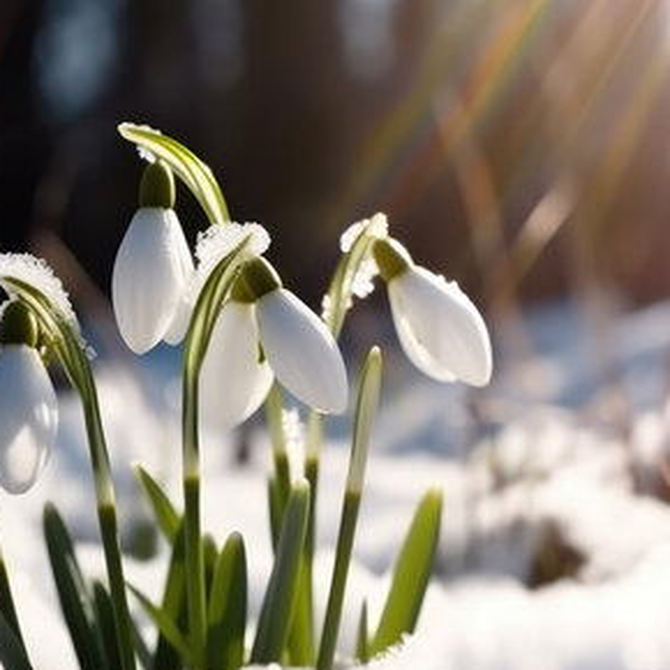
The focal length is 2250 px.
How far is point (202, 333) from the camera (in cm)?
28.8
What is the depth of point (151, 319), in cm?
28.4
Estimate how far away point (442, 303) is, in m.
0.291
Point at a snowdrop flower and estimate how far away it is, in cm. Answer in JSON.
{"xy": [151, 264], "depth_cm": 28.4}
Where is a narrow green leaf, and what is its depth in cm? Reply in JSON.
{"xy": [350, 504], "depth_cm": 30.9}
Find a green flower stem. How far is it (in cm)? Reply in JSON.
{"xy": [319, 428], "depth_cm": 31.5}
